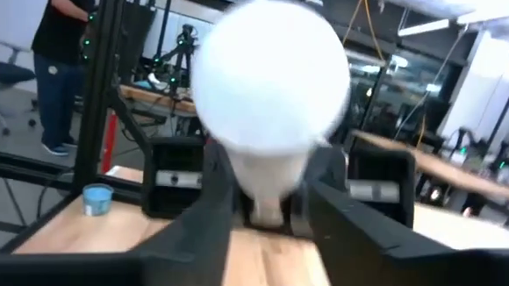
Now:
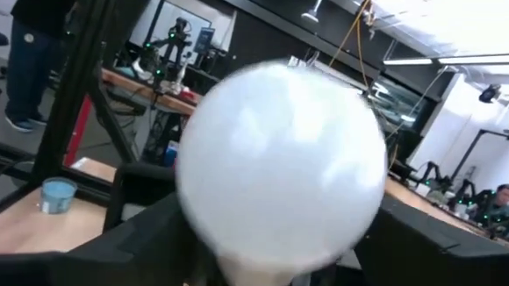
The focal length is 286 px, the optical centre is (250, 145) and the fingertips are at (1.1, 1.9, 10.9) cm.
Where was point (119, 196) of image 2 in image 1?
[151, 166]
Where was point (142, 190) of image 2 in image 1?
[172, 158]
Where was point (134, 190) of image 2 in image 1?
[164, 158]
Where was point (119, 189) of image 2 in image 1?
[151, 159]
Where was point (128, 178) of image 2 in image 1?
[157, 148]
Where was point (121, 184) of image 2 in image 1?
[152, 154]
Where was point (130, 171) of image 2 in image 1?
[158, 142]
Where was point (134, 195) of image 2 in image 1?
[165, 163]
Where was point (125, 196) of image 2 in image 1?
[156, 166]
